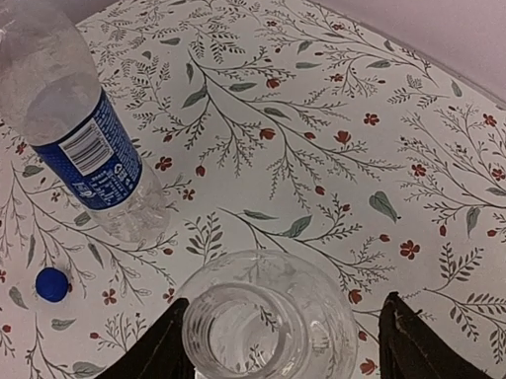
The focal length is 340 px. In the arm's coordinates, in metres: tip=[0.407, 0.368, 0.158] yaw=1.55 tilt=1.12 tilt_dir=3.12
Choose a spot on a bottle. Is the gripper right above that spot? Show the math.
Bottle: pixel (40, 71)
Going straight down, the gripper lands at: (289, 347)
Gap right in the image ~ -0.116 m
Gap up in the image ~ 0.093 m
Image right, in the arm's axes = (cos(yaw), sin(yaw)) = (cos(1.55), sin(1.55)) = (0.021, 1.000)
Image up, in the arm's axes = (-sin(yaw), cos(yaw)) = (-1.000, 0.021)
Move = gap right * image right + gap up * image up = -0.116 * (0.021, 1.000) + 0.093 * (-1.000, 0.021) = (-0.095, -0.114) m
Goal = tip + move = (0.407, 0.368) + (-0.095, -0.114) = (0.312, 0.254) m
Length of the move = sqrt((-0.095)**2 + (-0.114)**2) = 0.148 m
Lined up (within 0.02 m)? 0.148 >= 0.02, so no
